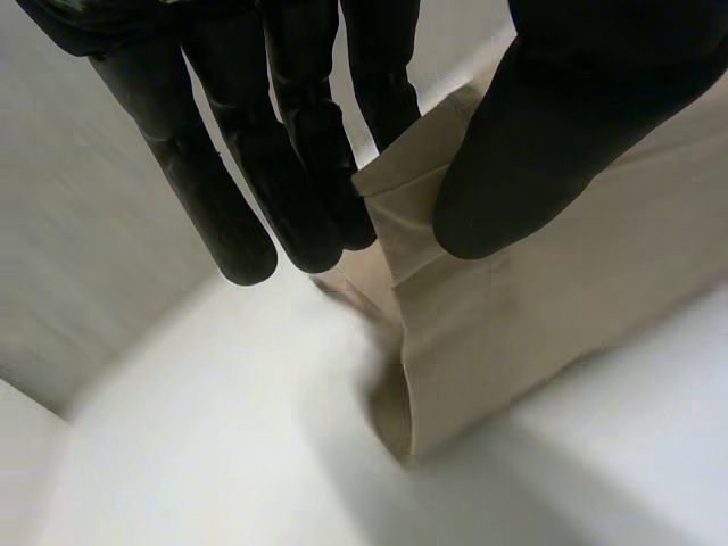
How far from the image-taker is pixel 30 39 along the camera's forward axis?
55.1 cm

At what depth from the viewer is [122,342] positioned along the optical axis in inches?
26.55

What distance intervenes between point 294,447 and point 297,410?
31mm

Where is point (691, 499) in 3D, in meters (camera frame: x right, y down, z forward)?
(0.109, 0.075, 0.148)

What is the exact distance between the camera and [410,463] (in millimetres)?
224

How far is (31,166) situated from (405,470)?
2.057 feet

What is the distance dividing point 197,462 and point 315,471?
0.420 ft

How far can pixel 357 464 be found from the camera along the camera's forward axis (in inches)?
9.57

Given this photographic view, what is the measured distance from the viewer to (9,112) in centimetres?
55.7

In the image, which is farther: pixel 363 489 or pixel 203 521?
pixel 203 521

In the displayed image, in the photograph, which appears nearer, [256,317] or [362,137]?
[256,317]

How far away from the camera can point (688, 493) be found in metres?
0.150

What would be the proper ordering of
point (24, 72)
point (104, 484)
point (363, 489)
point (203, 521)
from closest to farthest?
1. point (363, 489)
2. point (203, 521)
3. point (104, 484)
4. point (24, 72)

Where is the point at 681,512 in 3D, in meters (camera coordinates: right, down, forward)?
(0.105, 0.078, 0.147)

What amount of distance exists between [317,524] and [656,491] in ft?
0.509

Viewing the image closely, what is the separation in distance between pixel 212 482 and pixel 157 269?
44.9 centimetres

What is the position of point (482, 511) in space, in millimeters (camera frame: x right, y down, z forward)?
(49, 98, 185)

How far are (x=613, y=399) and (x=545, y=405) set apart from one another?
29 millimetres

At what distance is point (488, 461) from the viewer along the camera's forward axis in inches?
7.89

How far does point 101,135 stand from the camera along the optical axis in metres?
0.604

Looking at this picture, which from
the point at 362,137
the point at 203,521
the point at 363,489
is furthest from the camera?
the point at 362,137

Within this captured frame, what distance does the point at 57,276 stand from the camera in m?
0.619

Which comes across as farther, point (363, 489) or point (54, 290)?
point (54, 290)
